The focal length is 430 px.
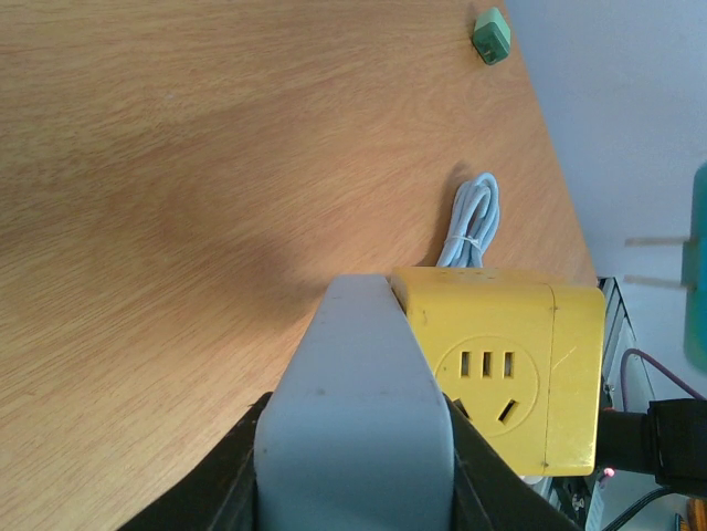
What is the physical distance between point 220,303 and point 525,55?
0.601 meters

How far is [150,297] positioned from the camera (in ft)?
0.626

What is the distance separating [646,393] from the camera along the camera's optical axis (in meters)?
0.742

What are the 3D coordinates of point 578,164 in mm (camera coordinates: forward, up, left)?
(651, 148, -346)

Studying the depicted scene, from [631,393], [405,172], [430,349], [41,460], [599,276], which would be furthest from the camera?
[599,276]

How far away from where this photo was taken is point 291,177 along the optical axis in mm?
259

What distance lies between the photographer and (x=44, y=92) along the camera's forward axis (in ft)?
0.573

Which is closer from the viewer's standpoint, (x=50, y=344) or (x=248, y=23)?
(x=50, y=344)

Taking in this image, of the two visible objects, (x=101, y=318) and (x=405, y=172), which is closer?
(x=101, y=318)

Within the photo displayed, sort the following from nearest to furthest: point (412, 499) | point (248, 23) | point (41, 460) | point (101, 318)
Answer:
1. point (412, 499)
2. point (41, 460)
3. point (101, 318)
4. point (248, 23)

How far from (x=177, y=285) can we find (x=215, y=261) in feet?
0.077

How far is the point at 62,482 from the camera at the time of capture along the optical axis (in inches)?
6.21

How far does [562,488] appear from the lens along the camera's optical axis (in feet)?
1.412

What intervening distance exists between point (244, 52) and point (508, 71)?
405 mm

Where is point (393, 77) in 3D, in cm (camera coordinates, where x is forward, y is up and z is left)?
(35.4, 15.1, -3.6)

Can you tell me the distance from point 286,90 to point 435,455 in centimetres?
25.2

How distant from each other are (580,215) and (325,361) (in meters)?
0.716

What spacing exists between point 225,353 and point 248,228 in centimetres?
6.6

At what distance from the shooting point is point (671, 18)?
1.698 feet

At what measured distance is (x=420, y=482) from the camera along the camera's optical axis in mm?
62

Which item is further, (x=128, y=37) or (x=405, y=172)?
(x=405, y=172)

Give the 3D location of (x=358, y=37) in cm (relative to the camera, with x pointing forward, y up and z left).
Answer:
(32.9, 17.2, -0.6)

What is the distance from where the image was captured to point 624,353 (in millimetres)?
683
